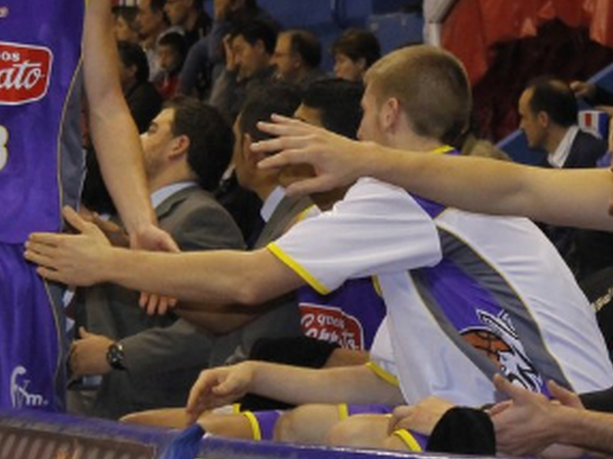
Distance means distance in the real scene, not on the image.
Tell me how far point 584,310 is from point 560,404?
4.36ft

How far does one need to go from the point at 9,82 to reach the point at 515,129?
7124 mm

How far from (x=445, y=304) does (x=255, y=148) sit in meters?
0.84

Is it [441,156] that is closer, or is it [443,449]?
[443,449]

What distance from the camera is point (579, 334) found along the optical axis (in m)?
5.28

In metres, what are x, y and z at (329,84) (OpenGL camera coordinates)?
(0.08, 0.50, -6.79)

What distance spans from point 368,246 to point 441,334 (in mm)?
327

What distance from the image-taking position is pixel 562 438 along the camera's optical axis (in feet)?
13.1

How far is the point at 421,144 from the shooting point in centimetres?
536

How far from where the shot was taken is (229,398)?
532cm

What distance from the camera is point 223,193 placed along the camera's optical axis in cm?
1016

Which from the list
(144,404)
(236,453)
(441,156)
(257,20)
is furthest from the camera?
(257,20)

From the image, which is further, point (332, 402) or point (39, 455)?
point (332, 402)

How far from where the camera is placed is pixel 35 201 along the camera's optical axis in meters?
5.25

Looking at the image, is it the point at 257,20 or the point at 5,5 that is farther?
the point at 257,20

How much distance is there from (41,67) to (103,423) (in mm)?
1508

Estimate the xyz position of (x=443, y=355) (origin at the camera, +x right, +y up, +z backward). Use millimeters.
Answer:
(363, -335, -5147)

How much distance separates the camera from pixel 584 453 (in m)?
4.55

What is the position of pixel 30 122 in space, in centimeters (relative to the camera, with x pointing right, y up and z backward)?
(-74, 29, -532)

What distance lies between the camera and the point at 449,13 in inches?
490

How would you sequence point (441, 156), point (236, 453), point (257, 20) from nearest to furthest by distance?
point (236, 453) → point (441, 156) → point (257, 20)

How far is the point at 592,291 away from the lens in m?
7.08

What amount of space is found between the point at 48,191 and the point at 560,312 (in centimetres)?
142
